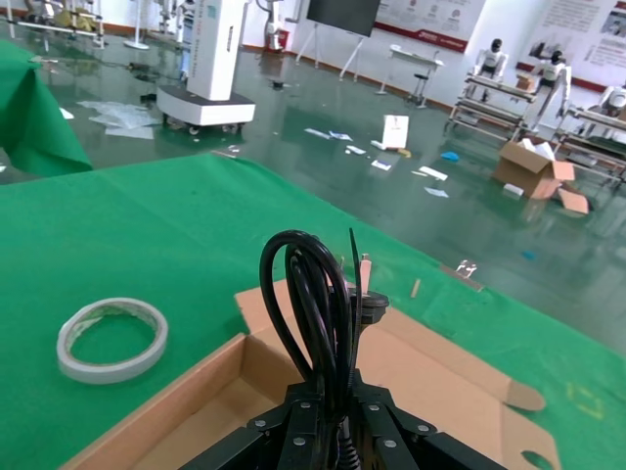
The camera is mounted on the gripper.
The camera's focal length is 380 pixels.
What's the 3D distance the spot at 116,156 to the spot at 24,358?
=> Going straight from the spot at 116,156 to the spot at 24,358 covers 223 cm.
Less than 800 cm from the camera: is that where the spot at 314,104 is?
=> Yes
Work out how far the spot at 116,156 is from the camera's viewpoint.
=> The spot at 116,156 lies at roughly 226 cm from the camera.
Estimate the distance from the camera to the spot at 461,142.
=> The estimated depth of the spot at 461,142 from the camera is 485 cm.
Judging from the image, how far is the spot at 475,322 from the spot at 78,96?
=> Measured in 3D, the distance from the spot at 475,322 to the spot at 78,96 is 342 cm.
